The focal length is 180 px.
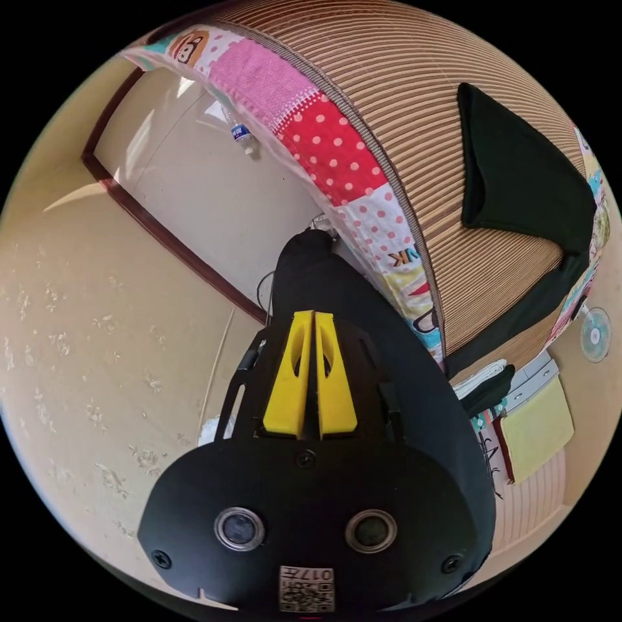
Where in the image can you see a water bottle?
(243, 135)

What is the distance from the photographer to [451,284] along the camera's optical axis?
26.2 cm

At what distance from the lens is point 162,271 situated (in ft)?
2.322

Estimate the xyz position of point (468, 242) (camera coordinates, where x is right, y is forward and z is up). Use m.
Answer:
(0.247, 0.209, 0.117)

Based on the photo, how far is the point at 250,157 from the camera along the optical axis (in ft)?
1.915

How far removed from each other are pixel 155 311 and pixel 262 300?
65.2 centimetres

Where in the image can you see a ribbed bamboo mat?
(414, 83)

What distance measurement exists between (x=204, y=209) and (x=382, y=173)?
0.945 m

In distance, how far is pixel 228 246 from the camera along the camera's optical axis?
89.2cm

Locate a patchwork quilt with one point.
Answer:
(324, 135)

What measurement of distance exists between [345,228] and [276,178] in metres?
0.654

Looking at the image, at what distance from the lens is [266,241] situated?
0.875 m

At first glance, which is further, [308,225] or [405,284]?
[308,225]

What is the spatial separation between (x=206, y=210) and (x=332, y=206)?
0.866 meters

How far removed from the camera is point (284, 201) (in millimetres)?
732

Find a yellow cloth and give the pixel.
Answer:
[534, 431]

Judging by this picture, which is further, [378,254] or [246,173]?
[246,173]

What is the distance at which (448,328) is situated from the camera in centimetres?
34.6

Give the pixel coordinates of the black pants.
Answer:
[518, 175]

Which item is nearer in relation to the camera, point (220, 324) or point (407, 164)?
point (407, 164)

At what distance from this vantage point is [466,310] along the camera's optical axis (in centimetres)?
31.5

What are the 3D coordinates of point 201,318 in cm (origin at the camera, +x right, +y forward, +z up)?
(-55.0, 80.4, -0.8)
